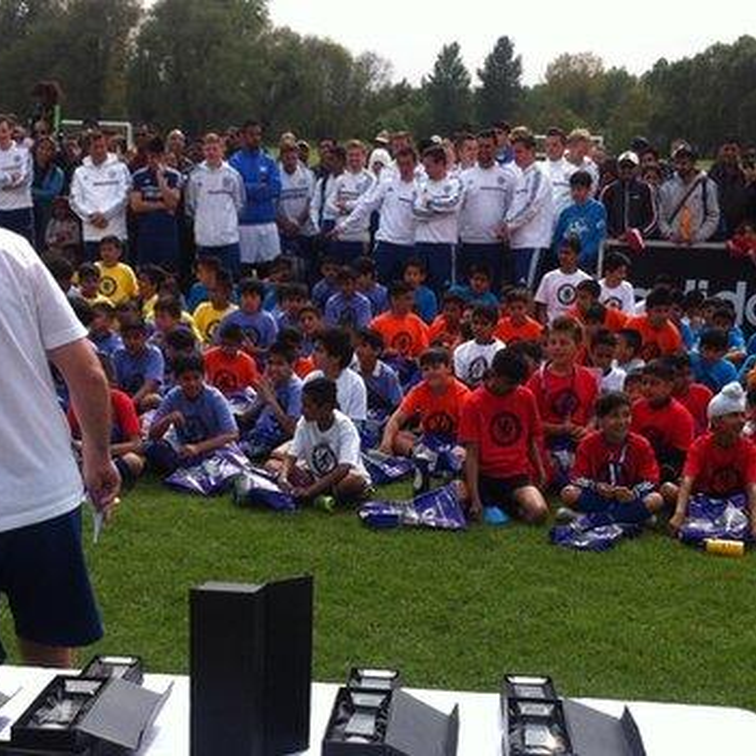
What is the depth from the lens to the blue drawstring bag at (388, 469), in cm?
813.3
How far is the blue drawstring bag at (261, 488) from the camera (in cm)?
743.4
